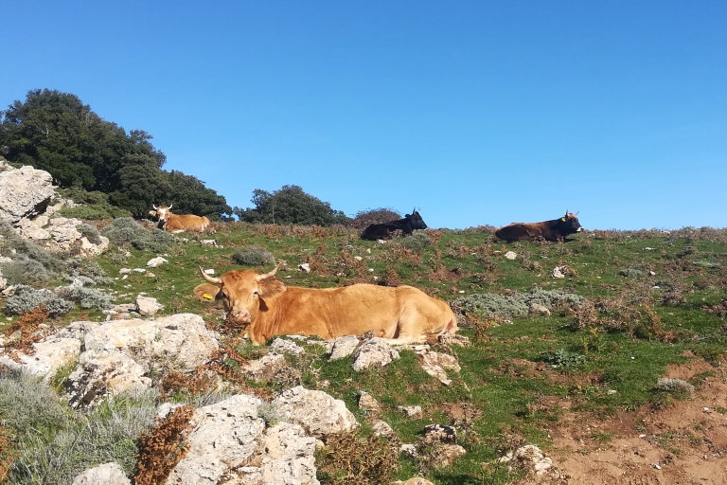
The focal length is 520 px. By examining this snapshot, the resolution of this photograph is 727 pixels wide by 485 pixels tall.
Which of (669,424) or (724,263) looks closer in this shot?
(669,424)

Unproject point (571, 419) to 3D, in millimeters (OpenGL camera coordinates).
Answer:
(3280, -2787, -8250)

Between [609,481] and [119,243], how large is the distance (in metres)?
22.9

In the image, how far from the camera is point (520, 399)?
9.09 meters

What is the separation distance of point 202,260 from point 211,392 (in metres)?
17.6

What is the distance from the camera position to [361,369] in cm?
902

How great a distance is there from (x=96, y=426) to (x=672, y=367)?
10.1 metres

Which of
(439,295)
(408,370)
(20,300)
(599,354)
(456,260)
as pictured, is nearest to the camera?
(408,370)

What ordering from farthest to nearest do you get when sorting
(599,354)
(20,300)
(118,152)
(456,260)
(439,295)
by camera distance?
(118,152) → (456,260) → (439,295) → (20,300) → (599,354)

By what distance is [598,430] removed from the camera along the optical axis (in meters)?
7.88

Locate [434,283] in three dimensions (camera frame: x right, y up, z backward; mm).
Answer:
(2940, -1694, -21500)

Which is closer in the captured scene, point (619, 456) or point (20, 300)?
point (619, 456)

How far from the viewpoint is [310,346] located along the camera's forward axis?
10.3 m

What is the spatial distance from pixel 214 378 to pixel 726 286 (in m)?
19.2

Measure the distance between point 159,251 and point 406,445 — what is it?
20.3m

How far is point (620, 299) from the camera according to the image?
54.9ft

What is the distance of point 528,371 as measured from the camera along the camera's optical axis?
10.3m

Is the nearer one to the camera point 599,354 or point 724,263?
point 599,354

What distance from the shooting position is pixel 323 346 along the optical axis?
10.2 meters

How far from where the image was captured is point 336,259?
79.6 ft

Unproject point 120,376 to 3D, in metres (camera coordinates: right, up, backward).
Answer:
(-2.79, -1.54, -6.00)

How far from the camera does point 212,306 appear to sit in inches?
658

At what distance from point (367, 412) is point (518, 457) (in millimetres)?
2282
